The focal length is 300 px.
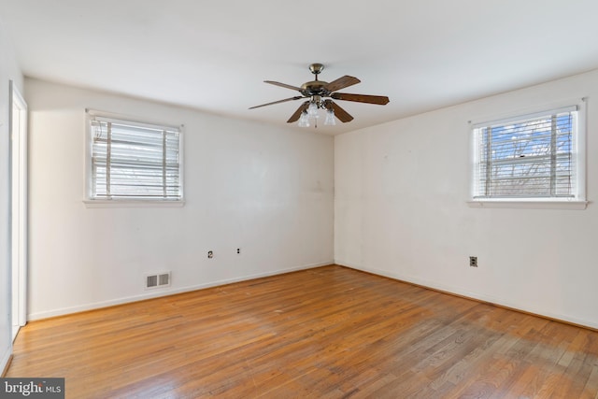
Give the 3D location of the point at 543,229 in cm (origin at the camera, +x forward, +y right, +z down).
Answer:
(316, 261, 32)

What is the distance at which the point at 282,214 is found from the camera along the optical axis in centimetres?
505

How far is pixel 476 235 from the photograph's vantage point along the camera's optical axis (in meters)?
3.69

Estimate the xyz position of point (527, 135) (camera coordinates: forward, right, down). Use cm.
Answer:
(331, 255, -72)

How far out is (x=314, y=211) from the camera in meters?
5.46

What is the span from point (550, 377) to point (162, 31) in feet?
12.3

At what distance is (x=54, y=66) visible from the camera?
2771 millimetres

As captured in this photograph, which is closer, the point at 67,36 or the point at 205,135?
the point at 67,36

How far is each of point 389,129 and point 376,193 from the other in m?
1.06

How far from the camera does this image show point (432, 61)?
2.65m

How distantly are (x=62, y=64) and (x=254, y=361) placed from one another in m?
3.13

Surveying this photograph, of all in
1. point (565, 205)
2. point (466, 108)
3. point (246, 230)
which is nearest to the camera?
point (565, 205)

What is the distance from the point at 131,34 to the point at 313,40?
1.37 m

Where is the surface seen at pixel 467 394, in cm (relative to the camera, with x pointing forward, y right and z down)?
(190, 108, 125)

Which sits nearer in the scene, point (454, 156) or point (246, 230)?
point (454, 156)

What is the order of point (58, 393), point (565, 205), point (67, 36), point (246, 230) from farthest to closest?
point (246, 230), point (565, 205), point (67, 36), point (58, 393)

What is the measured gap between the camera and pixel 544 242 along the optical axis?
10.4ft

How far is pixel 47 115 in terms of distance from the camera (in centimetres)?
310

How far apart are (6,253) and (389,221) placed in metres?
4.42

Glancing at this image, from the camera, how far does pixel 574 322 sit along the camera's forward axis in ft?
9.68

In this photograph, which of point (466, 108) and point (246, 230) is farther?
point (246, 230)

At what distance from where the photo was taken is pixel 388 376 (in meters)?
2.10

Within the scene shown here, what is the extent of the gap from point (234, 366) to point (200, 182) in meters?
2.61
